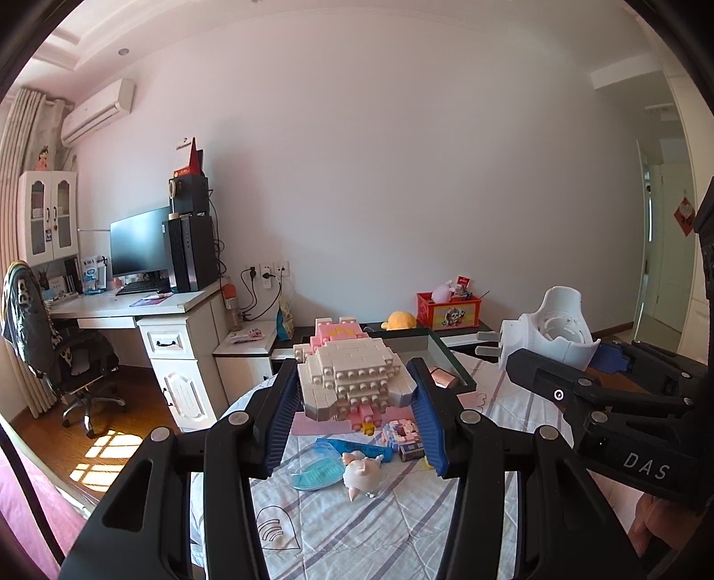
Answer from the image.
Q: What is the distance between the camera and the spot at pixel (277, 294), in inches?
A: 59.4
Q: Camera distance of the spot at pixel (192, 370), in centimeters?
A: 105.6
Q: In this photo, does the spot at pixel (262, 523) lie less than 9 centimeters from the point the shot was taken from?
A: no
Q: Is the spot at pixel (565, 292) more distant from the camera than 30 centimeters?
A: no
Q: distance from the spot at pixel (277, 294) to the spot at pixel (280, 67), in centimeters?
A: 142.7
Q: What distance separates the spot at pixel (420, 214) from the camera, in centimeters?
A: 151.9
